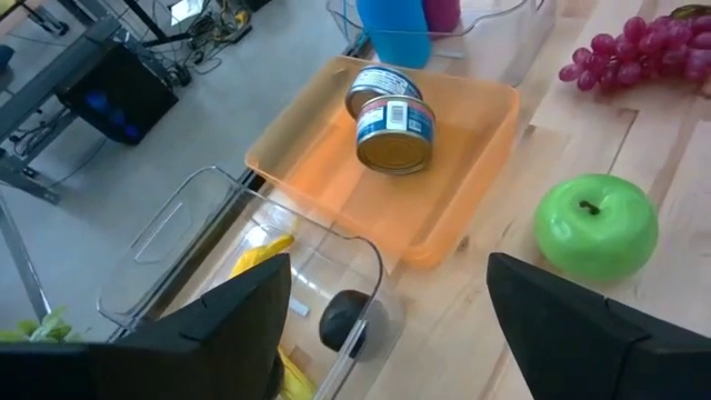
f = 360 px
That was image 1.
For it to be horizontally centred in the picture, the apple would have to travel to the left.
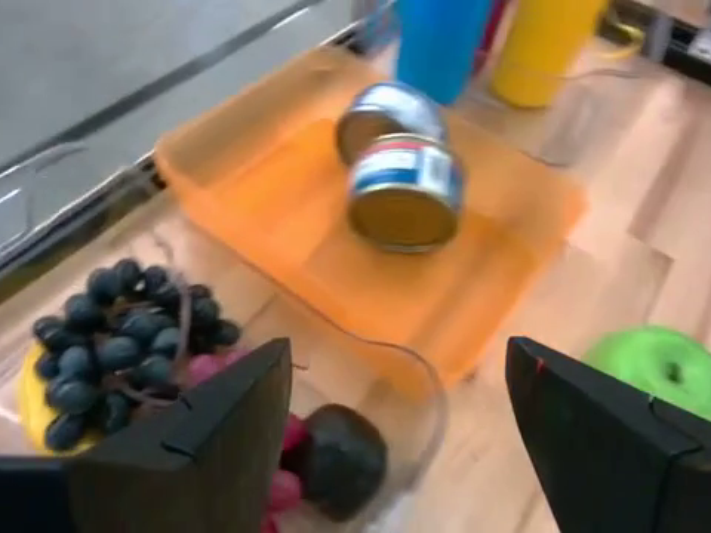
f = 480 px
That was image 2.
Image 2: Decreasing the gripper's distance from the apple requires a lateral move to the right.
